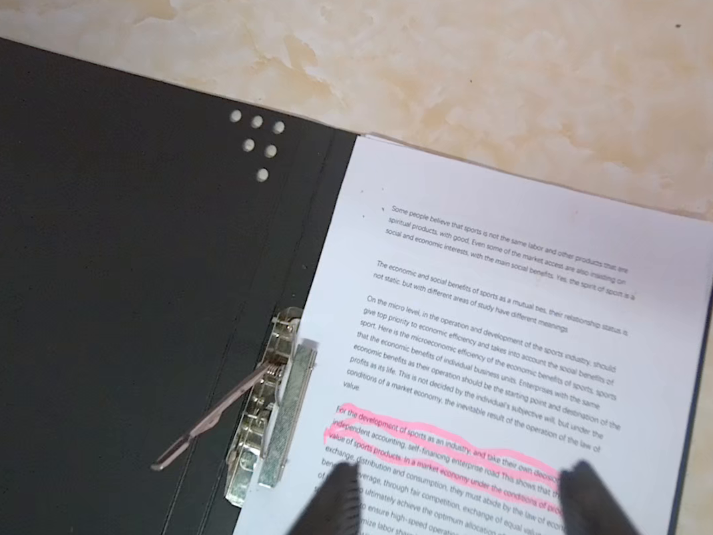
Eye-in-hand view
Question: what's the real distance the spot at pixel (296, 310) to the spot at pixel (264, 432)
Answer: 62 millimeters

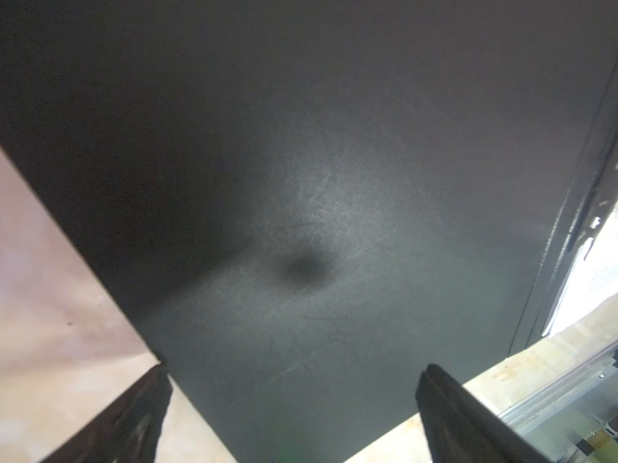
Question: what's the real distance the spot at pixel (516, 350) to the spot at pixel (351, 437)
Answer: 175 millimeters

